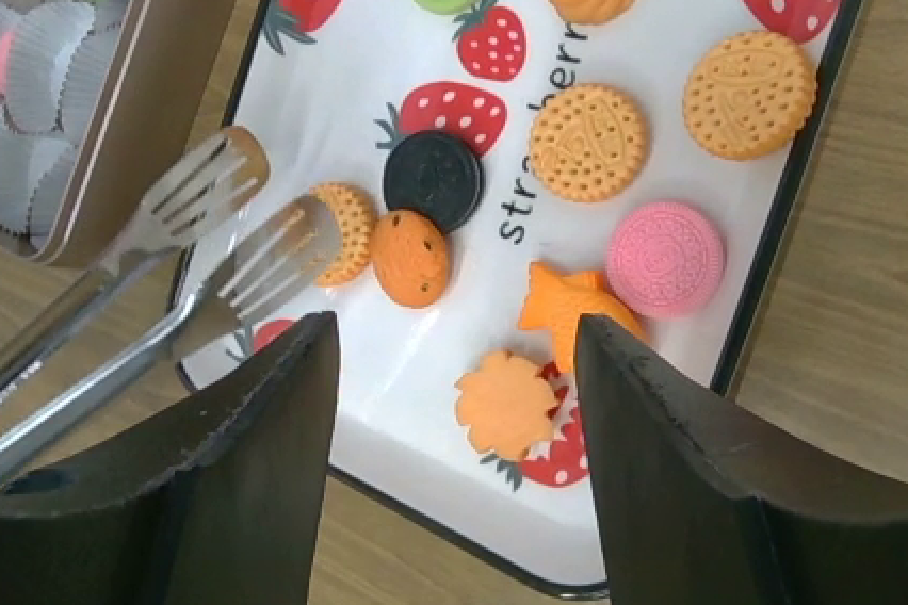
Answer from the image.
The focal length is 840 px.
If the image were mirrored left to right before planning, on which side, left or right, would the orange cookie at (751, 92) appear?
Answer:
left
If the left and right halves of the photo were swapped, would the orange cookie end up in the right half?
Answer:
no
